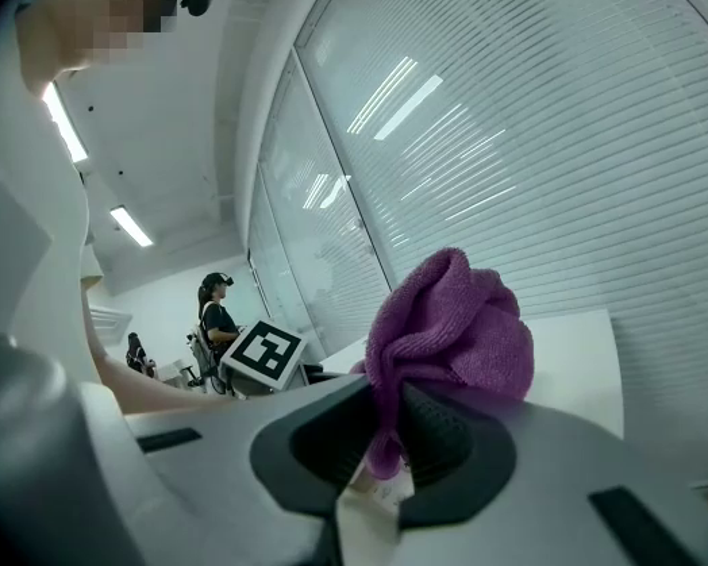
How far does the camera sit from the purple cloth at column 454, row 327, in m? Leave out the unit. 0.080
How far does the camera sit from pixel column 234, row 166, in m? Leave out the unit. 2.811
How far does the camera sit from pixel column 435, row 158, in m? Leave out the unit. 0.453
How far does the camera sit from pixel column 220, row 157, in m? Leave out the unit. 2.486
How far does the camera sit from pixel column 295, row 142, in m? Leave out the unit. 1.031
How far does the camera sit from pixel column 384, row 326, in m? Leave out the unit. 0.093
